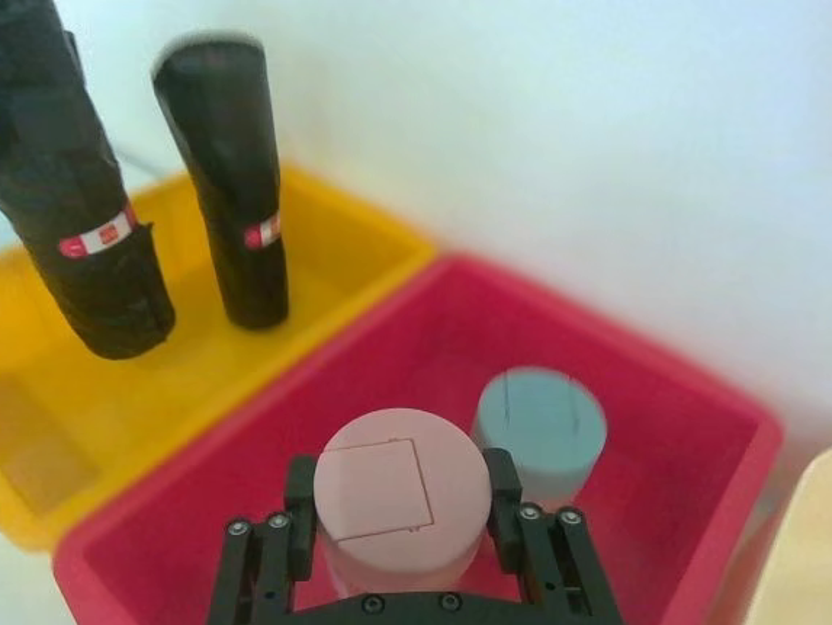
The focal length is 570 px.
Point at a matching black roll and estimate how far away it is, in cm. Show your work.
Location: (219, 189)
Endpoints: (204, 37), (244, 328)
Size in pixels = √((244 - 204)² + (328 - 37)²) = 294 px
Actual size ≈ 15.9 cm
Distance from the camera = focal length · actual size / size in pixels = 570 · 15.9 / 294 = 30.8 cm
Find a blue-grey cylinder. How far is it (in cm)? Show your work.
Location: (539, 422)
Endpoints: (493, 379), (587, 474)
Size in pixels = √((587 - 493)² + (474 - 379)²) = 134 px
Actual size ≈ 5.0 cm
Distance from the camera = focal length · actual size / size in pixels = 570 · 5.0 / 134 = 21.3 cm
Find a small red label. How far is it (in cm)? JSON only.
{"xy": [106, 237], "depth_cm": 23.0}
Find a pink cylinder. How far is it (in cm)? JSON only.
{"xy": [395, 486], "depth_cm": 14.6}
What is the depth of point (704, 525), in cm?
20.9
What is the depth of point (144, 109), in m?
0.46
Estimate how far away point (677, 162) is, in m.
0.23
